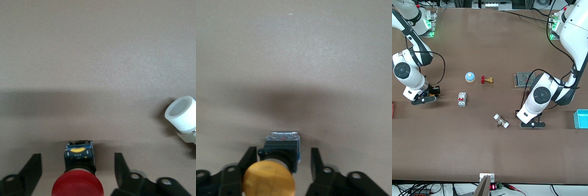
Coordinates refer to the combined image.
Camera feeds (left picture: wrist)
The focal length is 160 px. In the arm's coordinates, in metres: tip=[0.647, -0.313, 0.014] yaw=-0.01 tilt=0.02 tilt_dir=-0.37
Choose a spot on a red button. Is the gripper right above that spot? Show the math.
Red button: pixel (77, 184)
Where the gripper would land: (78, 159)
Offset right in the picture ~ 0.002 m
Offset up in the picture ~ 0.008 m (as if seen from straight overhead; perspective puts the point's pixel below the landing spot)
Picture right, in the arm's axes = (cos(yaw), sin(yaw)) = (cos(-0.01), sin(-0.01)) = (1.000, -0.010)
Picture up, in the arm's axes = (-sin(yaw), cos(yaw)) = (0.010, 1.000)
Move = offset right * picture right + offset up * picture up = 0.002 * (1.000, -0.010) + 0.008 * (0.010, 1.000) = (0.002, 0.008) m
Target = tip + move = (0.647, -0.313) + (0.002, 0.008) = (0.649, -0.305) m
Distance to move = sqrt(0.002**2 + 0.008**2) = 0.008 m
Lined up (within 0.02 m)? 0.008 < 0.02, so yes
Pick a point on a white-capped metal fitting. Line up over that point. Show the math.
White-capped metal fitting: pixel (189, 116)
Where the gripper would land: (78, 159)
Offset right in the picture ~ 0.108 m
Offset up in the picture ~ 0.046 m
Picture right, in the arm's axes = (cos(yaw), sin(yaw)) = (cos(-0.01), sin(-0.01)) = (1.000, -0.010)
Picture up, in the arm's axes = (-sin(yaw), cos(yaw)) = (0.010, 1.000)
Move = offset right * picture right + offset up * picture up = 0.108 * (1.000, -0.010) + 0.046 * (0.010, 1.000) = (0.108, 0.045) m
Target = tip + move = (0.647, -0.313) + (0.108, 0.045) = (0.755, -0.268) m
Distance to move = sqrt(0.108**2 + 0.045**2) = 0.117 m
Already lined up (within 0.02 m)? 0.117 >= 0.02, so no
